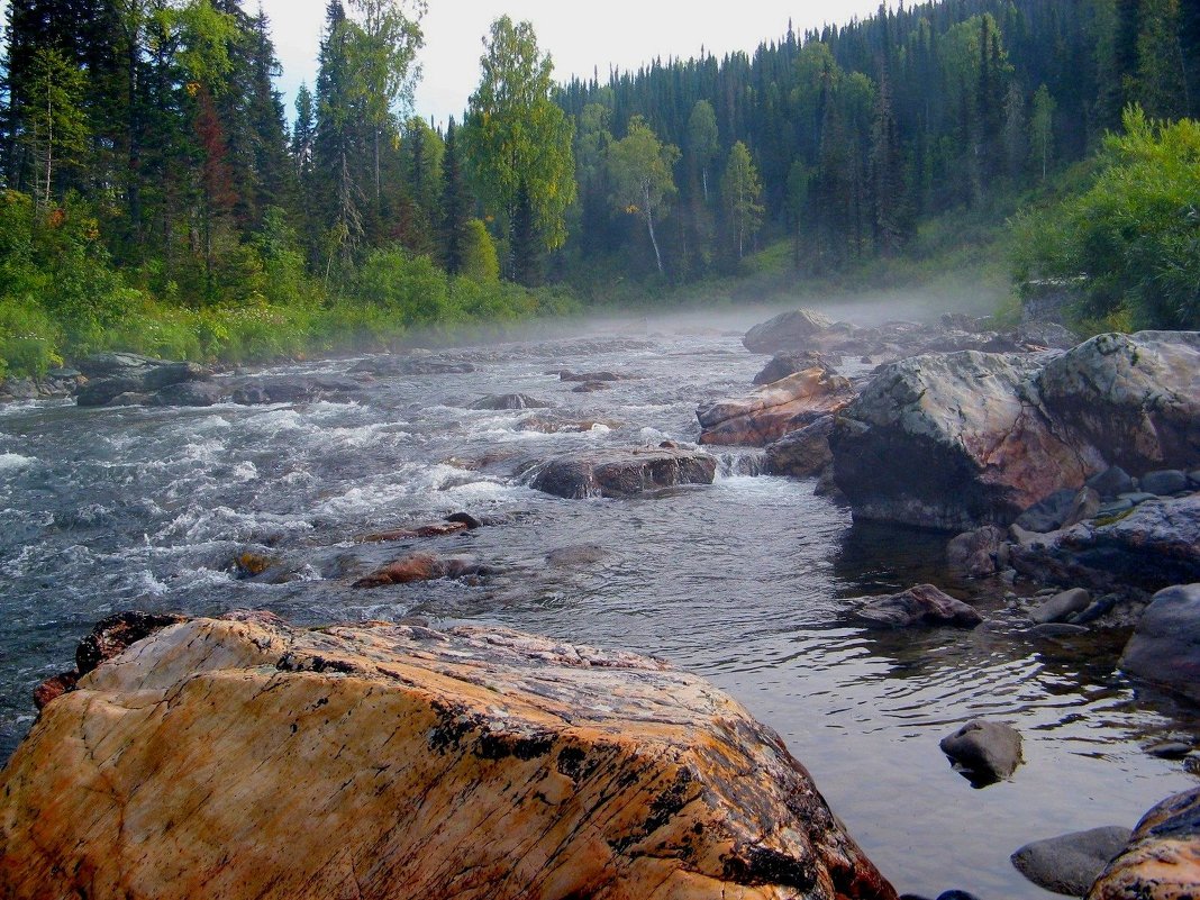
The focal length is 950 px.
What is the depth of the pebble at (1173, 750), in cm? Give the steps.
Edge pixels: (1146, 750), (1193, 749)
True span ≈ 29.1 cm
Span in pixels = √((1193 − 1146)² + (750 − 749)²) = 47 px
Distance = focal length × true span ÷ span in pixels = 950 × 29.1 ÷ 47 = 588.2 cm
